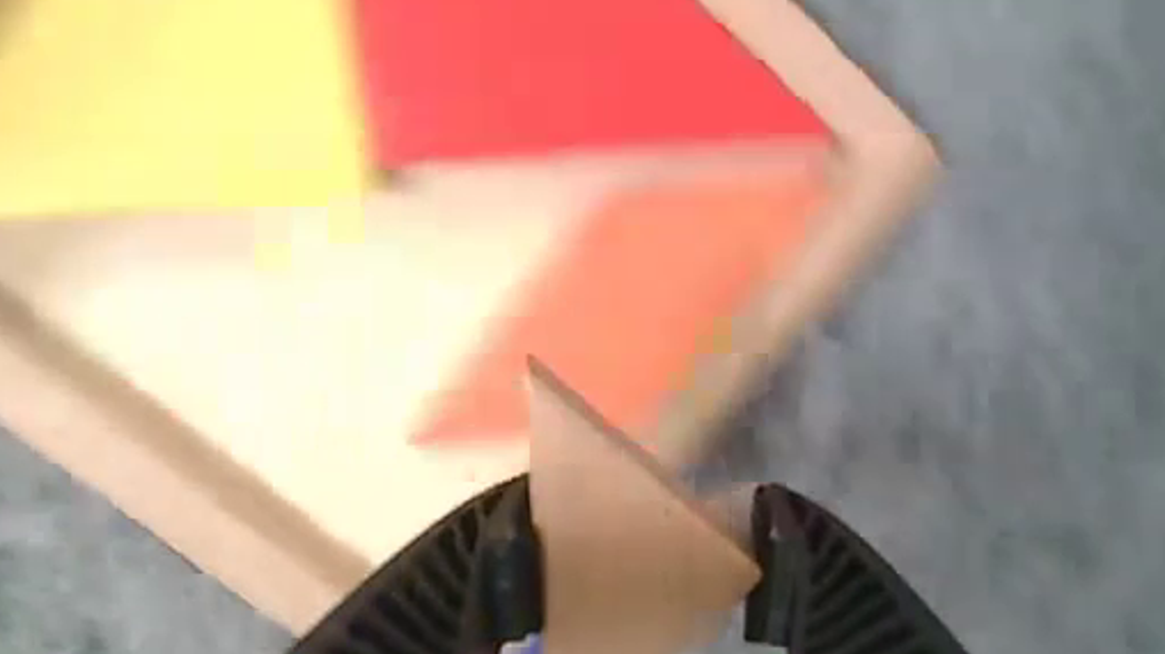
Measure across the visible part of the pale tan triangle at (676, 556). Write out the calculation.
Real span ≈ 2.5 cm
Endpoints: (541, 564), (751, 553)
Span in pixels = √((751 − 541)² + (564 − 553)²) = 210 px
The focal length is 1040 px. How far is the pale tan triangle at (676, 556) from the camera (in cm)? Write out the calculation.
Depth = focal length × real span / span in pixels = 1040 × 2.5 / 210 = 12.4 cm
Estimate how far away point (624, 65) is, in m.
0.153
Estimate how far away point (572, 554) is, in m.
0.120
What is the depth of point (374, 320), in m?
0.161
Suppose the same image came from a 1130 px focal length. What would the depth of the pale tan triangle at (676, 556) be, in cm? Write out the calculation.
Depth = focal length × real span / span in pixels = 1130 × 2.5 / 210 = 13.5 cm
